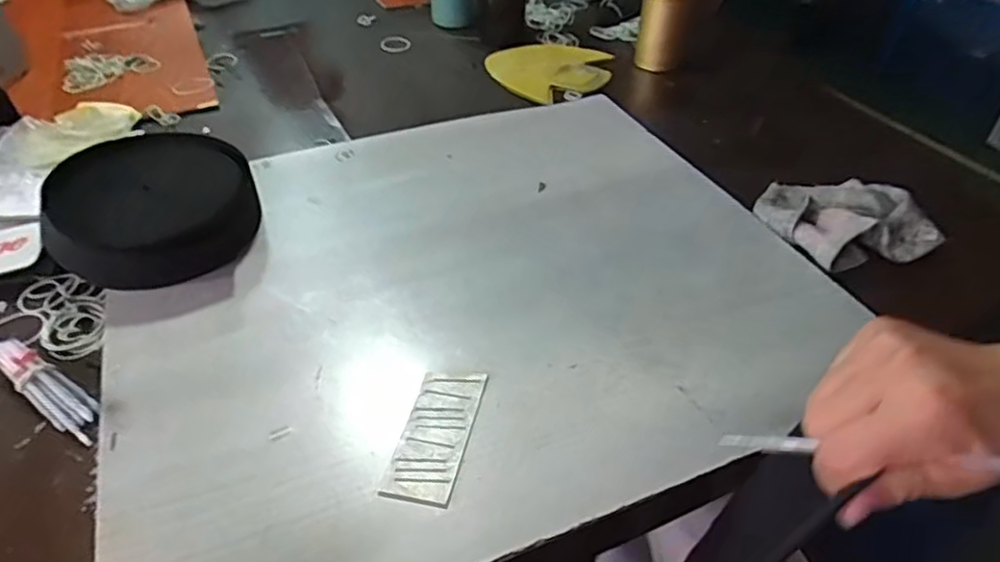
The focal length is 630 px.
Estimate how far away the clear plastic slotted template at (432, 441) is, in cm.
47.7
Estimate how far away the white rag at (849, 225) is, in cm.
64.7
